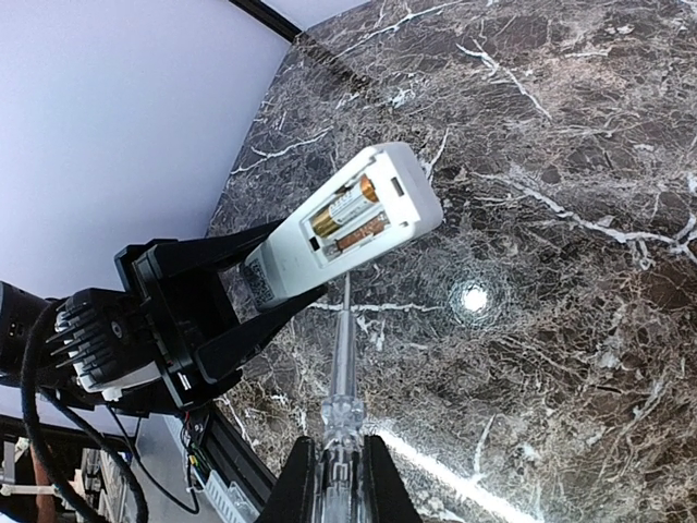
Q: How far off is the spot at pixel (570, 238) from whoever took this picture (cm)?
A: Approximately 23.4 cm.
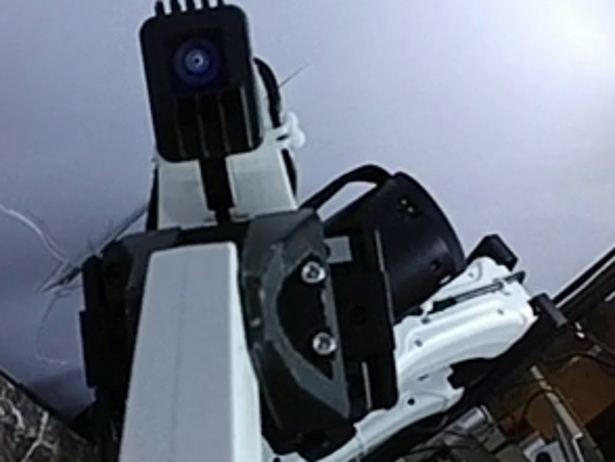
Q: How far off is the spot at pixel (24, 88) from whoever took this picture (cm)?
A: Approximately 60.2 cm.
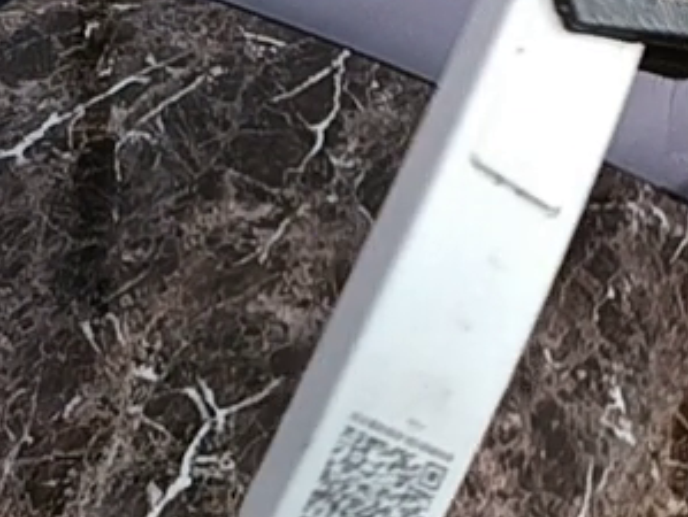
Q: How far off is the spot at pixel (606, 210) from whoever took this picture (cm)?
A: Approximately 63.3 cm.
